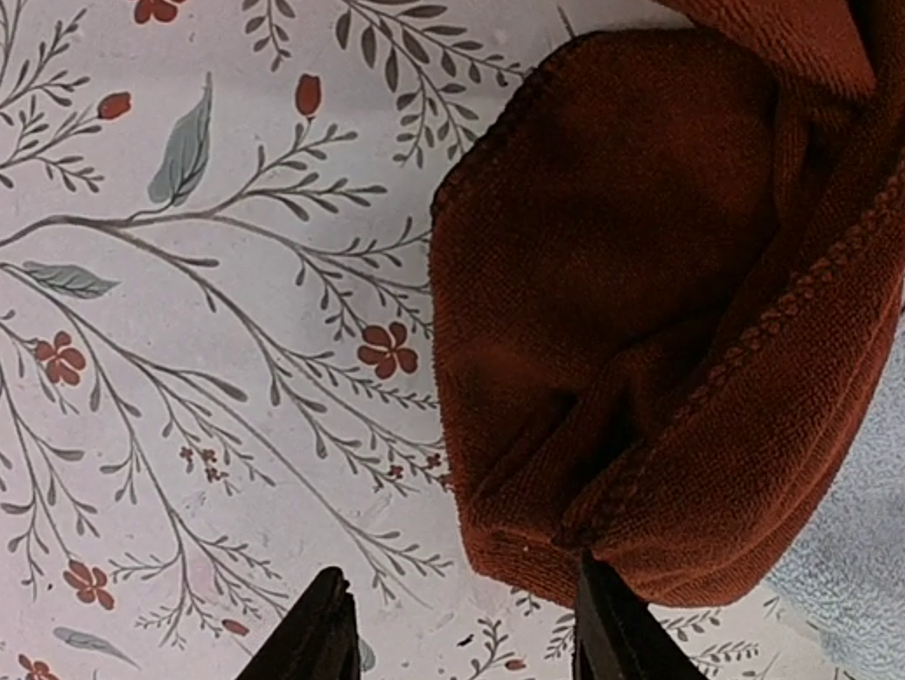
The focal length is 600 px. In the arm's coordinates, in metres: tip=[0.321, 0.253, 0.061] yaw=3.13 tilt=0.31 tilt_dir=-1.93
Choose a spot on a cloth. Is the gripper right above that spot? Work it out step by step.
Cloth: pixel (685, 214)
Going straight down, the gripper lands at: (444, 486)
Gap right in the image ~ 0.058 m
Gap up in the image ~ 0.062 m
Image right, in the arm's axes = (cos(yaw), sin(yaw)) = (cos(3.13), sin(3.13)) = (-1.000, 0.012)
Image up, in the arm's axes = (-sin(yaw), cos(yaw)) = (-0.012, -1.000)
Move = gap right * image right + gap up * image up = 0.058 * (-1.000, 0.012) + 0.062 * (-0.012, -1.000) = (-0.059, -0.061) m
Target = tip + move = (0.321, 0.253) + (-0.059, -0.061) = (0.262, 0.192) m
Distance to move = sqrt((-0.059)**2 + (-0.061)**2) = 0.085 m
Lined up (within 0.02 m)? 0.085 >= 0.02, so no
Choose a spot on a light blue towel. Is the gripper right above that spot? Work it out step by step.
Light blue towel: pixel (898, 567)
Going straight down, the gripper lands at: (444, 486)
Gap right in the image ~ 0.140 m
Gap up in the image ~ -0.043 m
Image right, in the arm's axes = (cos(yaw), sin(yaw)) = (cos(3.13), sin(3.13)) = (-1.000, 0.012)
Image up, in the arm's axes = (-sin(yaw), cos(yaw)) = (-0.012, -1.000)
Move = gap right * image right + gap up * image up = 0.140 * (-1.000, 0.012) + (-0.043) * (-0.012, -1.000) = (-0.139, 0.045) m
Target = tip + move = (0.321, 0.253) + (-0.139, 0.045) = (0.182, 0.298) m
Distance to move = sqrt((-0.139)**2 + 0.045**2) = 0.146 m
Lined up (within 0.02 m)? 0.146 >= 0.02, so no
